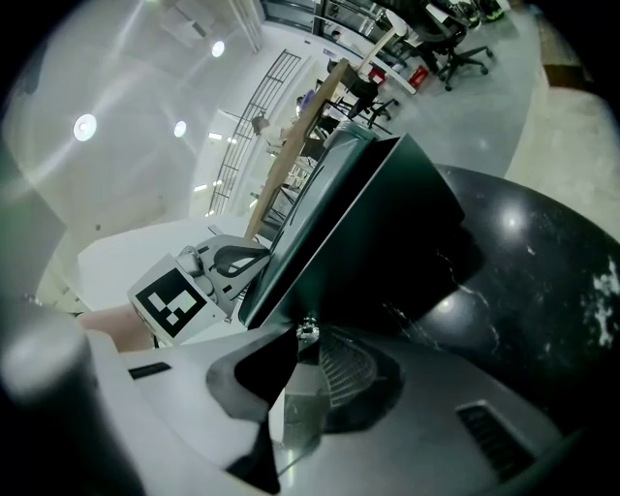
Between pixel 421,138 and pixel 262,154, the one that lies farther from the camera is pixel 262,154.
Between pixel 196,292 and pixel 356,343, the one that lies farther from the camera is pixel 196,292.
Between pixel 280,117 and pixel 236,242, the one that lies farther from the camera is pixel 280,117.
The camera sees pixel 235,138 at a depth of 426.4 centimetres.
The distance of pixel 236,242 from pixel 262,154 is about 597.4 centimetres.
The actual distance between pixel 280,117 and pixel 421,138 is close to 519.3 centimetres.
